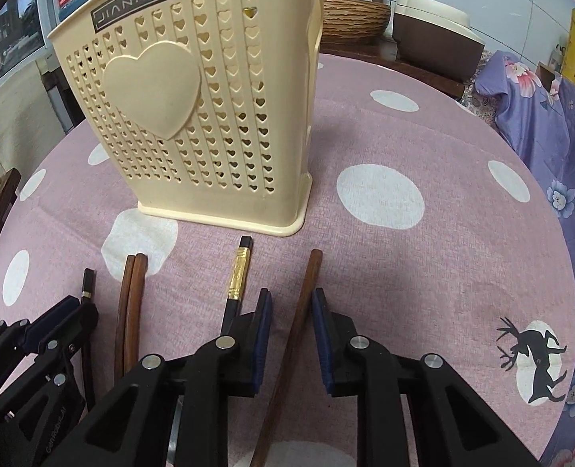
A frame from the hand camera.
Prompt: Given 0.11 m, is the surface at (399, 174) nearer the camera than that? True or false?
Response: false

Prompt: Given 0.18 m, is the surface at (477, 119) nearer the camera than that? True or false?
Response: false

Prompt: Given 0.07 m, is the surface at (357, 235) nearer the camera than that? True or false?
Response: false

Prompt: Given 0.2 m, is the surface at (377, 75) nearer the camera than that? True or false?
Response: false

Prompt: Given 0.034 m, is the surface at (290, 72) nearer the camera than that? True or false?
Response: false

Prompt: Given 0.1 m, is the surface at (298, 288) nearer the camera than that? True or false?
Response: false

